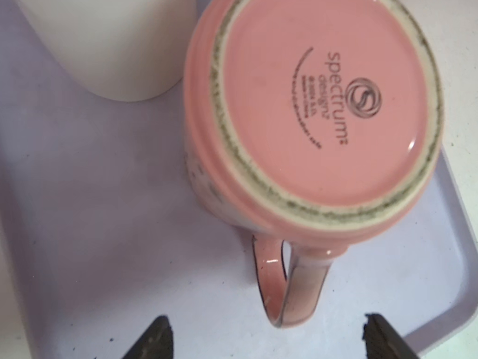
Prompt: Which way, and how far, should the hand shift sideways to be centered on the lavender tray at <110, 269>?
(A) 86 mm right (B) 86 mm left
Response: (B) 86 mm left

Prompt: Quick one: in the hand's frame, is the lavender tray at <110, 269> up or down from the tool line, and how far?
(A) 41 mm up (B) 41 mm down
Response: (B) 41 mm down

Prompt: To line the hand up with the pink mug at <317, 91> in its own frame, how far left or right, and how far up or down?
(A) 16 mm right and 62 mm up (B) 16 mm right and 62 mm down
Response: (A) 16 mm right and 62 mm up

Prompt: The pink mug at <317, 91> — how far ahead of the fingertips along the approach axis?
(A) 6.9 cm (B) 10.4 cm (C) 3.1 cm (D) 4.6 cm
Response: (C) 3.1 cm

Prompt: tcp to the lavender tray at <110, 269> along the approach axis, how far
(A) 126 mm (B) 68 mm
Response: (B) 68 mm

